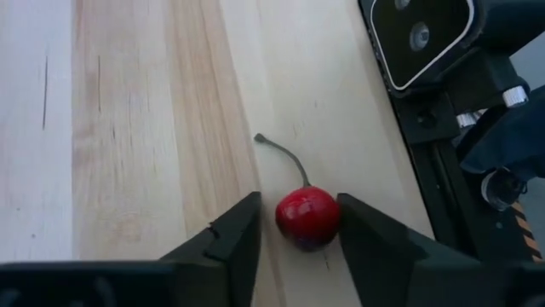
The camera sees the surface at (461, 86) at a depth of ninety-five millimetres.
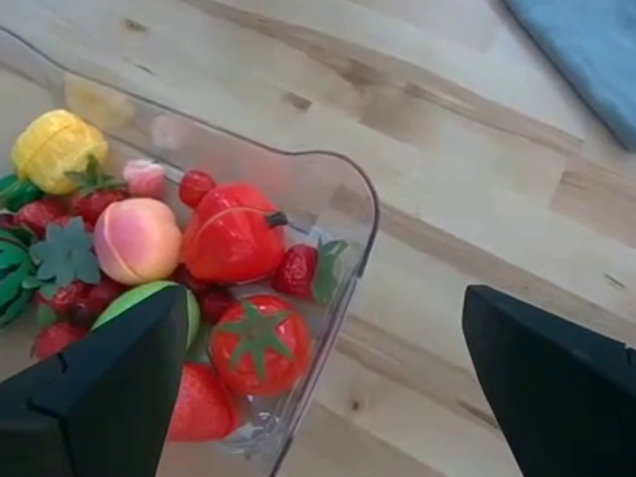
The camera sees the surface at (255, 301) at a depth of two hundred eighty-two millimetres.
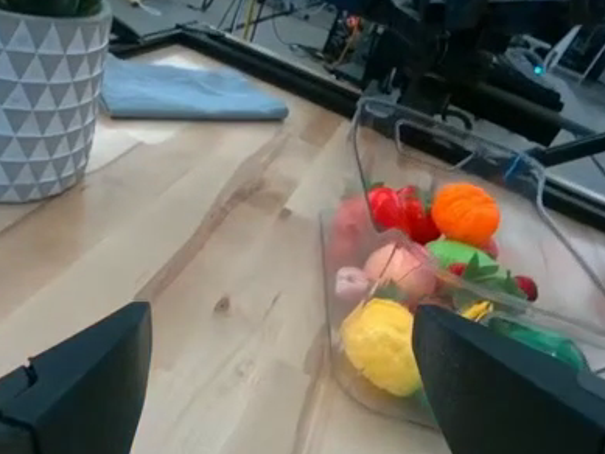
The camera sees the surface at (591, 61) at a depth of three thousand six hundred seven millimetres.
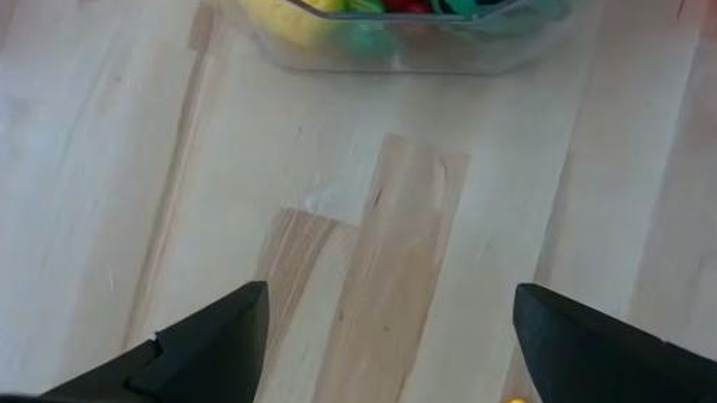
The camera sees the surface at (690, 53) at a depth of two hundred twenty-five millimetres.
